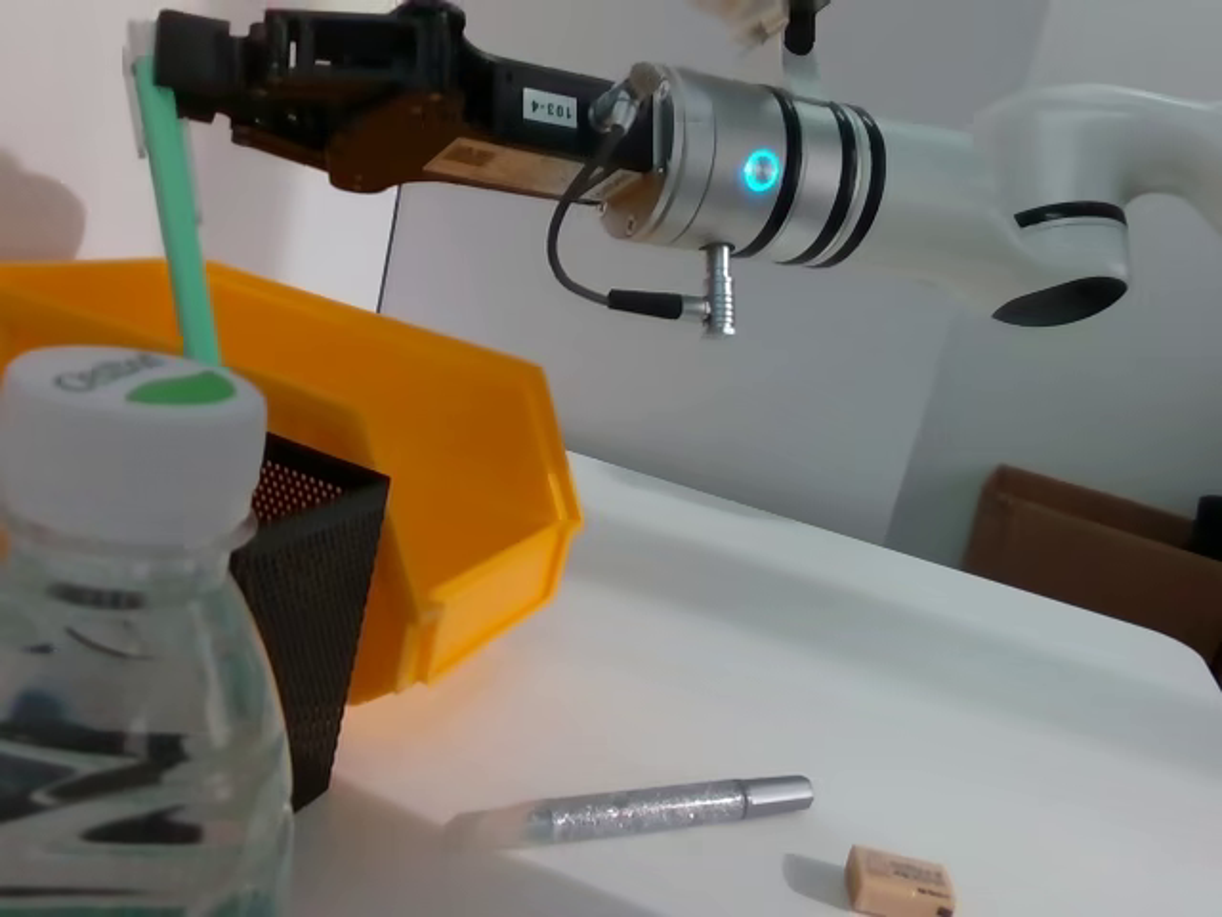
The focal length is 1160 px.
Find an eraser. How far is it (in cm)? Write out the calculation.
Location: (888, 887)
Endpoints: (846, 881), (949, 881)
Span in the image = 949 - 846 = 103 px
Real span ≈ 3.4 cm
Distance = focal length × real span / span in the image = 1160 × 3.4 / 103 = 38.3 cm
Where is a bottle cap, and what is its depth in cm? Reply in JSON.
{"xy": [128, 447], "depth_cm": 13.7}
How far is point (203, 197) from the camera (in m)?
0.616
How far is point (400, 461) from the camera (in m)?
0.506
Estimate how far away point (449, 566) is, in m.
0.489
